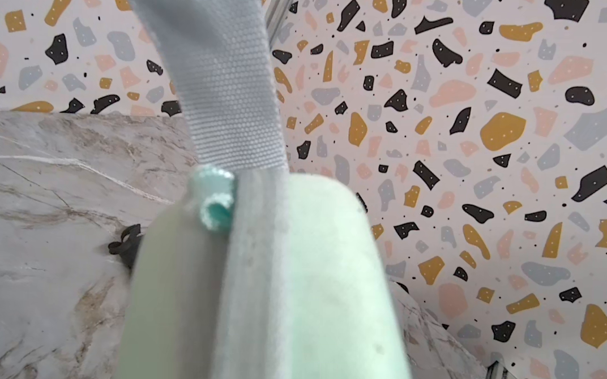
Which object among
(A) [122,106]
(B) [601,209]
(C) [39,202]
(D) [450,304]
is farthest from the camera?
(D) [450,304]

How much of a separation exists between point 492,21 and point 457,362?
522 mm

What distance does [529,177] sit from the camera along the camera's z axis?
647mm

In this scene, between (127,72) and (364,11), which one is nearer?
(127,72)

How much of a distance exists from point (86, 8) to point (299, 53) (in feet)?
1.37

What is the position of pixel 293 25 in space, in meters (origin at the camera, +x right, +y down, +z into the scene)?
(-0.026, -0.325, 0.826)

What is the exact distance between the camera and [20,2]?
1.563ft

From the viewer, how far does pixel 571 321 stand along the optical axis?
639 millimetres

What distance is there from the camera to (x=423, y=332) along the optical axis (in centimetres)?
64.4

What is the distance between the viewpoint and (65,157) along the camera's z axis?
496mm

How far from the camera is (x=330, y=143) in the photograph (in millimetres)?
814

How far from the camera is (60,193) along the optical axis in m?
0.44

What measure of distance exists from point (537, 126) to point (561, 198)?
0.11 meters

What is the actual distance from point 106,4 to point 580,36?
0.70 m

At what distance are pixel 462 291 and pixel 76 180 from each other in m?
0.66

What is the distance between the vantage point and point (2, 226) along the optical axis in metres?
0.37

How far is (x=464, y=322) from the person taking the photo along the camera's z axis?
0.72 metres

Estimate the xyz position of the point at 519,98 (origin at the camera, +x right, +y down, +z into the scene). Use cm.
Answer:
(34.3, -13.4, 64.4)

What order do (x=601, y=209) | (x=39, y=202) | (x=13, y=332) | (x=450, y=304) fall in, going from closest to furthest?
1. (x=13, y=332)
2. (x=39, y=202)
3. (x=601, y=209)
4. (x=450, y=304)

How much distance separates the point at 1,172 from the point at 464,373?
2.312 ft

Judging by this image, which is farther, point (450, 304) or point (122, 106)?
point (450, 304)

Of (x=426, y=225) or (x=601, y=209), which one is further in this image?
(x=426, y=225)

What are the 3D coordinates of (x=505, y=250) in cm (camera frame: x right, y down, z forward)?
(34.3, 10.1, 67.5)
